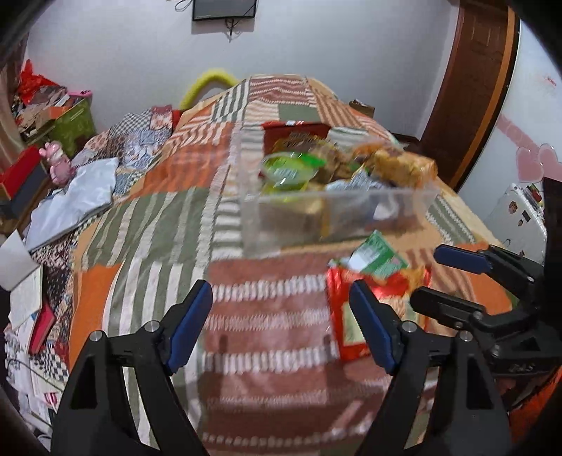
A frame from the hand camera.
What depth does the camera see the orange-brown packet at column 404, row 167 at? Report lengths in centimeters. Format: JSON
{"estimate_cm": 21.6}
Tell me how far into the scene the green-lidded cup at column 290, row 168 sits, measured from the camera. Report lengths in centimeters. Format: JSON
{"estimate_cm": 20.4}
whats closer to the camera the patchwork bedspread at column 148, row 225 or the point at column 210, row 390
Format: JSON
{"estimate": "point at column 210, row 390"}
